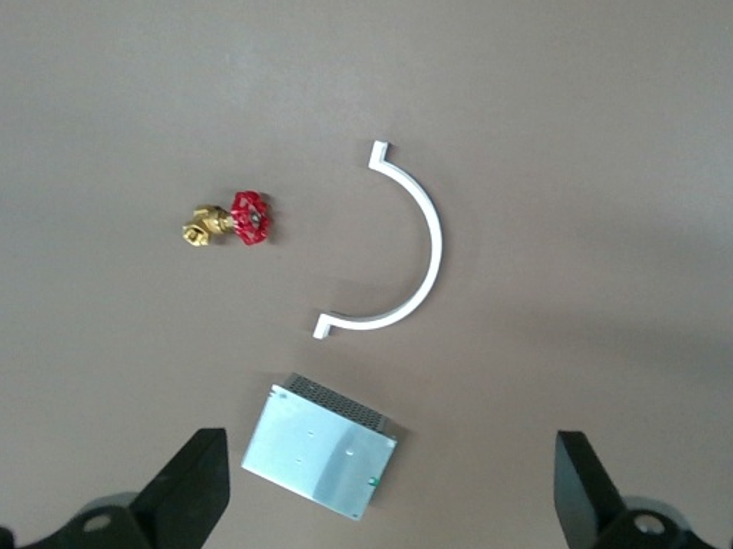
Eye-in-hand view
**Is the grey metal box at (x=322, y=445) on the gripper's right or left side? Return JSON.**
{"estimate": "left"}

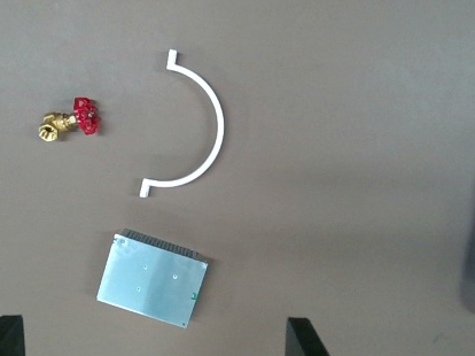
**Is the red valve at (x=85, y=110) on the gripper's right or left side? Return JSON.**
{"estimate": "left"}

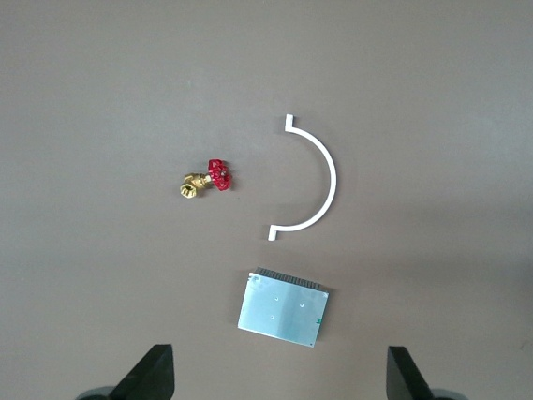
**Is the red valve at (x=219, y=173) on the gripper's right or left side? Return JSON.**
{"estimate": "left"}

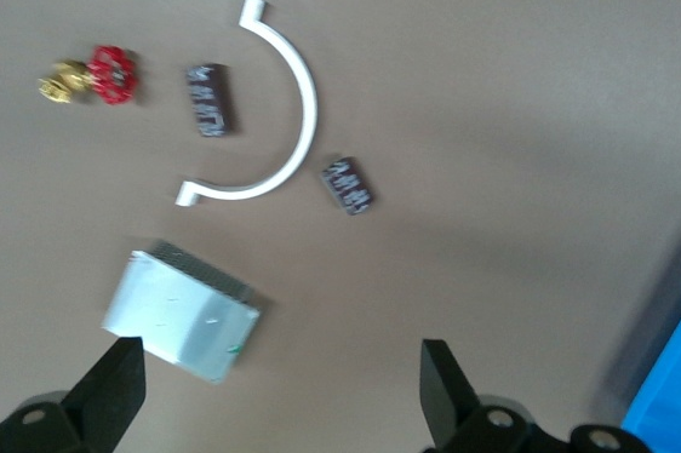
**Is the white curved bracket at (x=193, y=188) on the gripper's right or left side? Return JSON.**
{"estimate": "left"}

